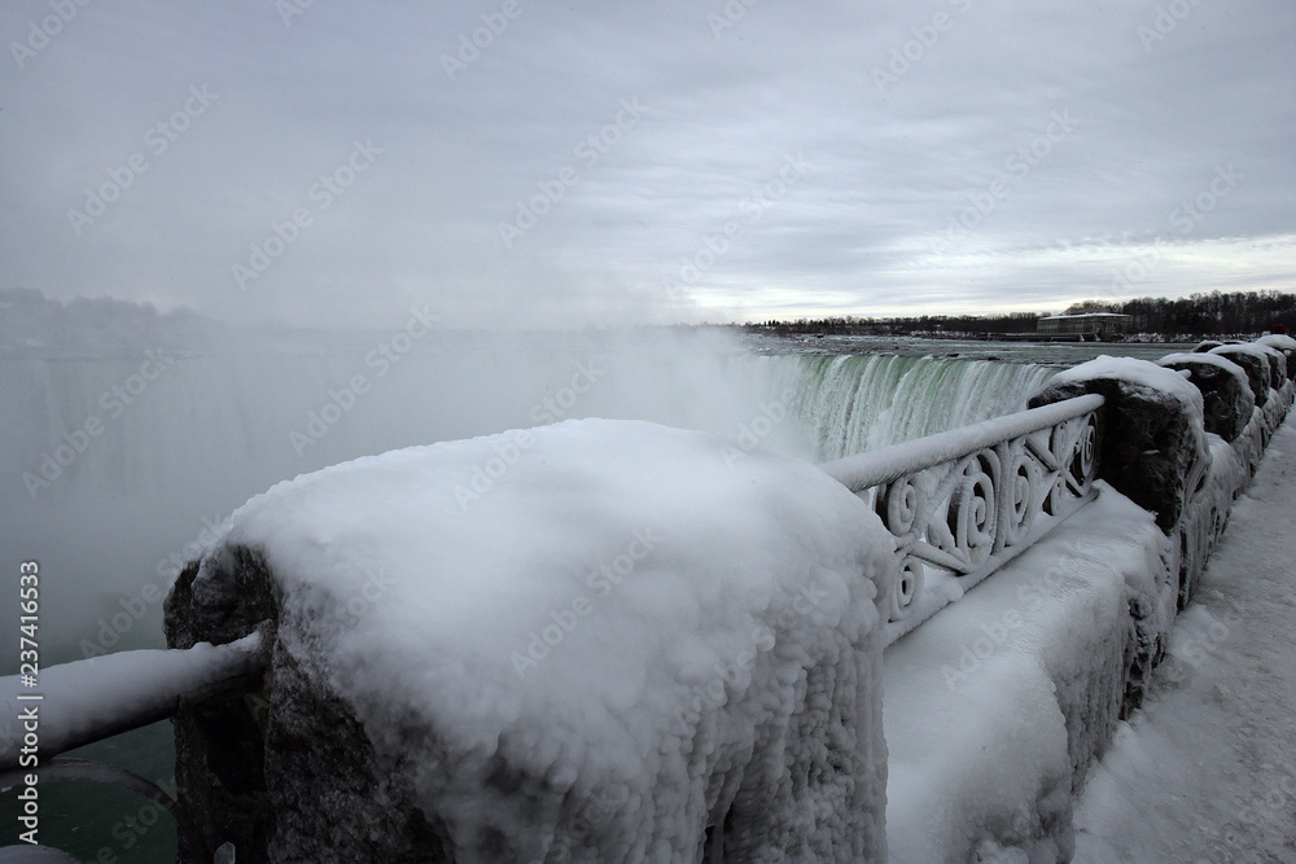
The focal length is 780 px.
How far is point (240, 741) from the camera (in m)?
1.191
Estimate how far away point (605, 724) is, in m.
1.041
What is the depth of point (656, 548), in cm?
118.1
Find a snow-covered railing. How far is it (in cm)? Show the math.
Position in the image: (973, 498)
Opposite edges: (896, 547), (1103, 402)
Size in pixels = √((1103 - 896)² + (547 - 402)²) = 253 px
True size ≈ 77.9 cm
Depth = focal length · true size / size in pixels = 780 · 77.9 / 253 = 240.2 cm
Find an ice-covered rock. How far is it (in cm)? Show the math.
Position in the image: (1142, 430)
Opposite edges: (1091, 360), (1190, 495)
Size in pixels = √((1190 - 1091)² + (495 - 360)²) = 167 px
True size ≈ 66.8 cm
Depth = focal length · true size / size in pixels = 780 · 66.8 / 167 = 312.0 cm
